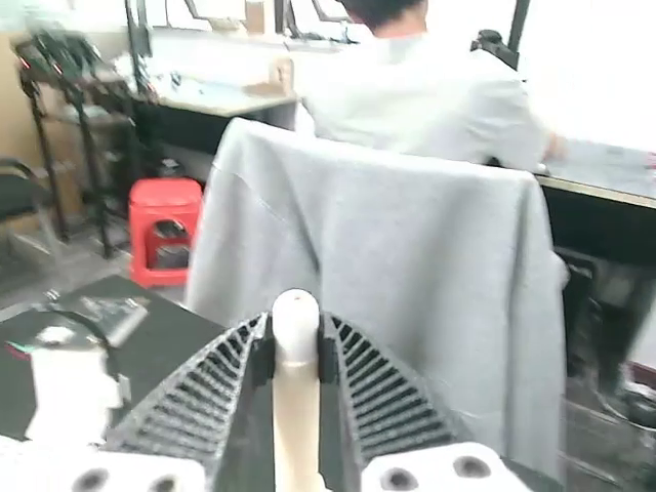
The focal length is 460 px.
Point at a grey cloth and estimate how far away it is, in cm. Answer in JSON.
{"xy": [424, 250], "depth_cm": 57.8}
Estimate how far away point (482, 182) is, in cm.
52.3
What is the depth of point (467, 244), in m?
0.56
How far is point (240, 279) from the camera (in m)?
0.73
